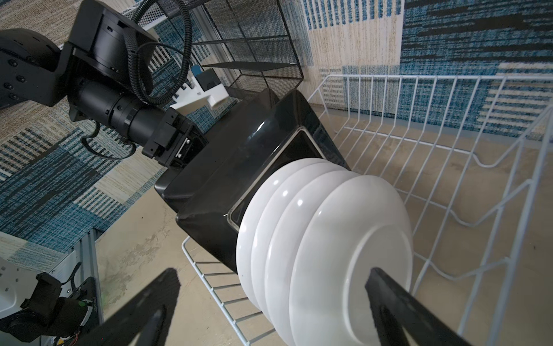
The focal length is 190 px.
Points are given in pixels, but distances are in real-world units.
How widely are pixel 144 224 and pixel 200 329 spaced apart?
36.9 cm

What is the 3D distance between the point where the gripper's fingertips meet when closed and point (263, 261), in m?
0.071

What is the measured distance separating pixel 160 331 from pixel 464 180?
0.430m

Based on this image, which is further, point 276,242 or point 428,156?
point 428,156

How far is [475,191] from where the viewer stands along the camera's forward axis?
0.983 ft

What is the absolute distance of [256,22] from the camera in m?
0.560

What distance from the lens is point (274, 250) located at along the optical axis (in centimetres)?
15.2

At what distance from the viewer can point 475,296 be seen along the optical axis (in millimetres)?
234

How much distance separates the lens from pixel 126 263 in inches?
19.94

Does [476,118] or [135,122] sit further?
[476,118]

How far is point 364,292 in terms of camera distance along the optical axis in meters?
0.135

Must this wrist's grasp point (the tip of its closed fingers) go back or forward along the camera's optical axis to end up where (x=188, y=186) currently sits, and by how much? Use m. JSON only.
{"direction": "forward", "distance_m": 0.147}

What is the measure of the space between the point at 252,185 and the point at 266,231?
7.0 centimetres

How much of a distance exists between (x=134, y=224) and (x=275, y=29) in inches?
26.62

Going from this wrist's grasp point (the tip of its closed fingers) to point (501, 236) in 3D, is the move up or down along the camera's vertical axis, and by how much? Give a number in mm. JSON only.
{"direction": "down", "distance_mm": 31}

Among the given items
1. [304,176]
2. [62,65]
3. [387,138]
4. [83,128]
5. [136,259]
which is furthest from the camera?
[83,128]

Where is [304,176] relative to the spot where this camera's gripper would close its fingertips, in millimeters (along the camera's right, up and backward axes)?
(30, 46, -88)

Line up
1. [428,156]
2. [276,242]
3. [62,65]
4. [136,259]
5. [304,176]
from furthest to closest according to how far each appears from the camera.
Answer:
[136,259]
[428,156]
[62,65]
[304,176]
[276,242]

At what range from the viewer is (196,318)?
1.151 feet

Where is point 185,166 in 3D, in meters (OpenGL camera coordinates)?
(-0.118, 0.005, -0.261)

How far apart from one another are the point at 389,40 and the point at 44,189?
0.965m

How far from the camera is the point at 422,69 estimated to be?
0.374m

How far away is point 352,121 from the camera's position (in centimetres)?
49.7

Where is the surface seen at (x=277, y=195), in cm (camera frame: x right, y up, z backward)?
(0.4, -2.1, -18.1)

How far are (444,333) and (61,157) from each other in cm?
85.7

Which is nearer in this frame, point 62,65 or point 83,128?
point 62,65

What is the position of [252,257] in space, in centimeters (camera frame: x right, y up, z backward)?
(-1.9, -7.3, -17.4)
